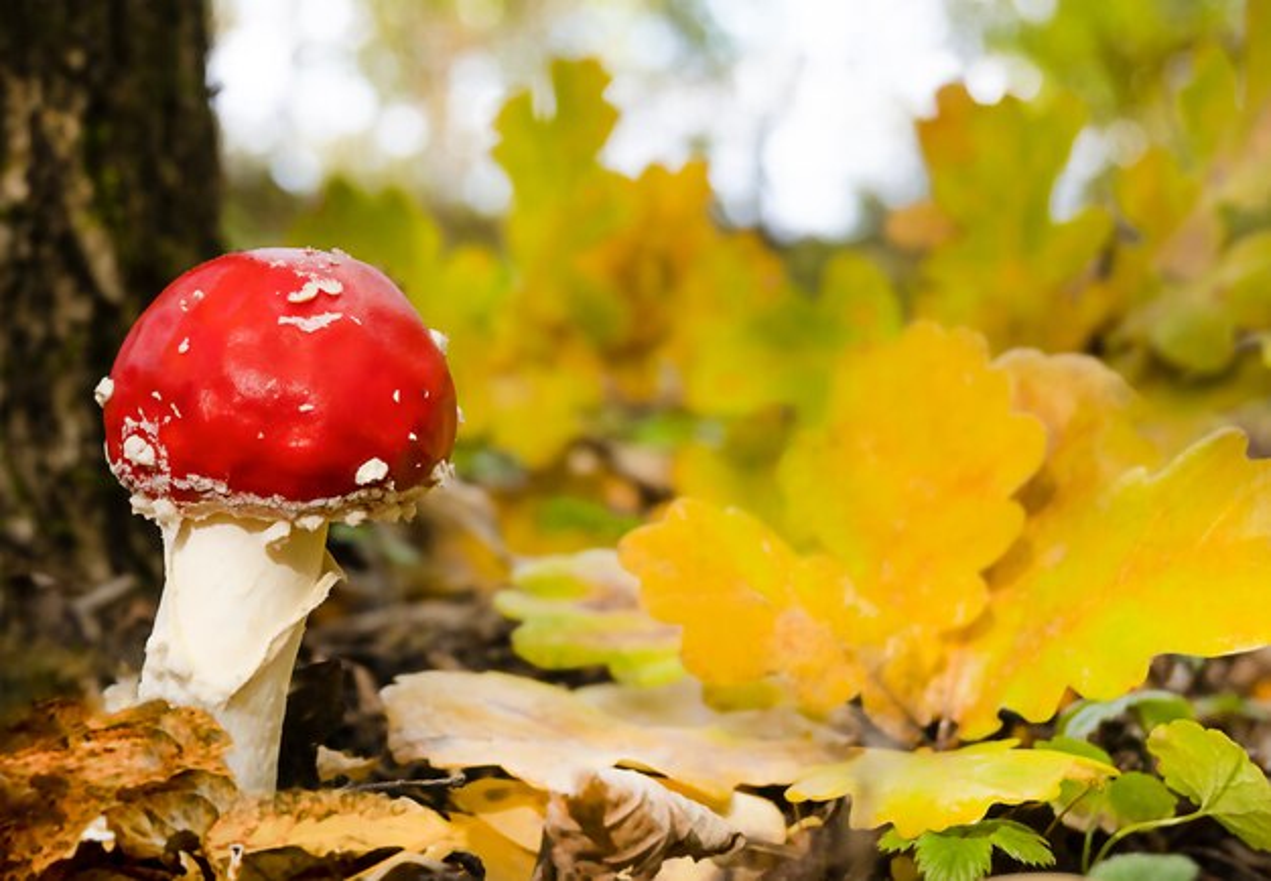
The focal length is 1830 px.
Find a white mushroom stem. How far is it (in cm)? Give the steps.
Position in the image: (236, 628)
Opposite edges: (238, 784), (244, 520)
Span in pixels = √((244 - 238)² + (784 - 520)²) = 264 px
True span ≈ 5.1 cm
Distance = focal length · true span / span in pixels = 1830 · 5.1 / 264 = 35.4 cm
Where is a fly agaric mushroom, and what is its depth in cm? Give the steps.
Position in the image: (264, 463)
Opposite edges: (240, 784), (313, 252)
Span in pixels = √((313 - 240)² + (784 - 252)²) = 537 px
True span ≈ 9.9 cm
Distance = focal length · true span / span in pixels = 1830 · 9.9 / 537 = 33.7 cm
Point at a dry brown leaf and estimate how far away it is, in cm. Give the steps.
Position in the image: (575, 735)
Opposite edges: (388, 711), (839, 760)
Span in pixels = √((839 - 388)² + (760 - 711)²) = 454 px
True span ≈ 9.0 cm
Distance = focal length · true span / span in pixels = 1830 · 9.0 / 454 = 36.3 cm
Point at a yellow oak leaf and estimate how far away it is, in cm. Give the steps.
Position in the image: (941, 782)
Opposite edges: (786, 794), (1115, 770)
Span in pixels = √((1115 - 786)² + (794 - 770)²) = 330 px
True span ≈ 5.8 cm
Distance = focal length · true span / span in pixels = 1830 · 5.8 / 330 = 32.2 cm
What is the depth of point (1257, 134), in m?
0.50
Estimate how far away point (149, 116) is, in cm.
50.4
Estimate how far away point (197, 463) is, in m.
0.33
